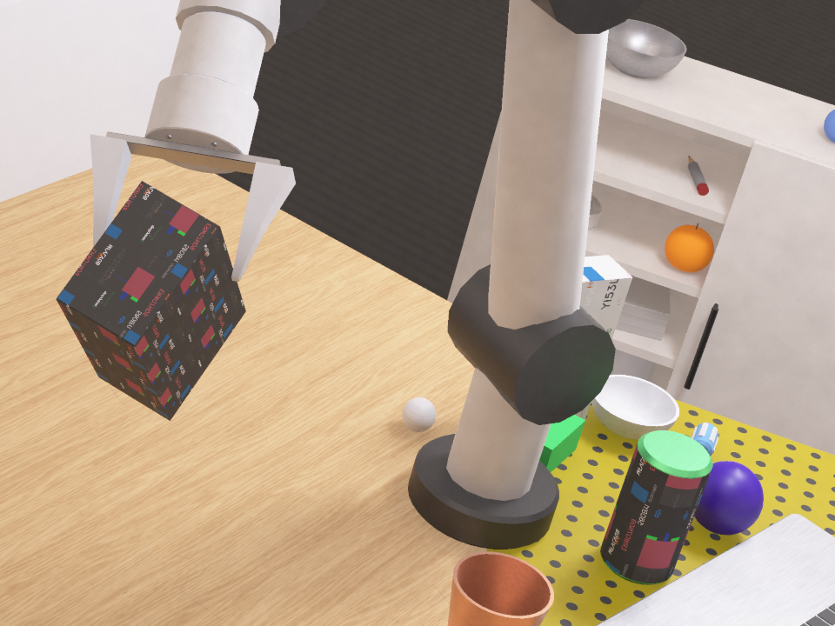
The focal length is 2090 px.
Question: farther from camera: the box at pixel <154, 300> or the ball at pixel <730, 499>?
a. the box b. the ball
Answer: b.

Question: farther from camera: the can at pixel <656, 507> or pixel <664, 353>?
a. pixel <664, 353> b. the can at pixel <656, 507>
Answer: a.

Question: farther from camera: pixel <728, 522> or pixel <510, 136>?
a. pixel <728, 522> b. pixel <510, 136>
Answer: a.

Question: farther from camera: pixel <174, 262> or pixel <805, 435>?
a. pixel <805, 435> b. pixel <174, 262>
Answer: a.

Question: Depth estimate for pixel <561, 431>, please.
a. 6.3 ft b. 2.9 ft
Answer: a.

Question: In this picture, how far from the camera is pixel <699, 585>?
a. 3.1 ft b. 1.6 ft c. 11.2 ft d. 5.9 ft
Answer: d.

